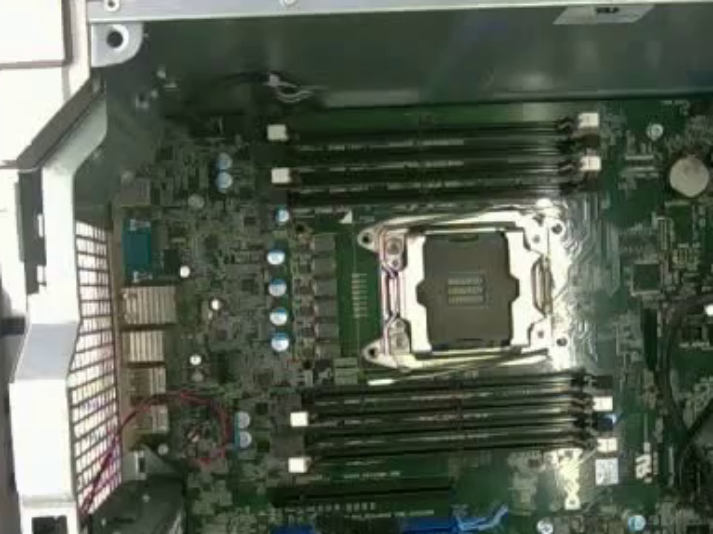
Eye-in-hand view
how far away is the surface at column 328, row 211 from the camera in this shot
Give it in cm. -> About 36.0 centimeters from the camera.
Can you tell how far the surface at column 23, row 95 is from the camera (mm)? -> Estimated at 208 millimeters.
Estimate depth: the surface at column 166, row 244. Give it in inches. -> The surface at column 166, row 244 sits about 13.9 inches away.
